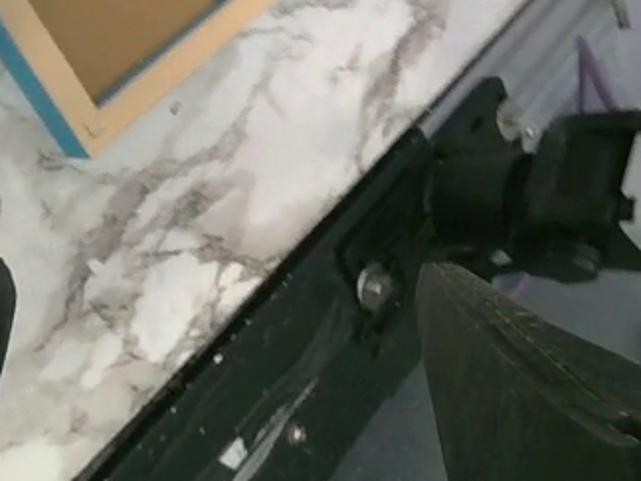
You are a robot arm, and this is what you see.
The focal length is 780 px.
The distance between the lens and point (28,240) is 31.4 cm.
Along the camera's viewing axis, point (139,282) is 35.8 cm out.
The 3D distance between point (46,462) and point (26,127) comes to 14.5 cm.
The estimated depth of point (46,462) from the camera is 33.3 cm.
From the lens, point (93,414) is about 34.8 cm away.
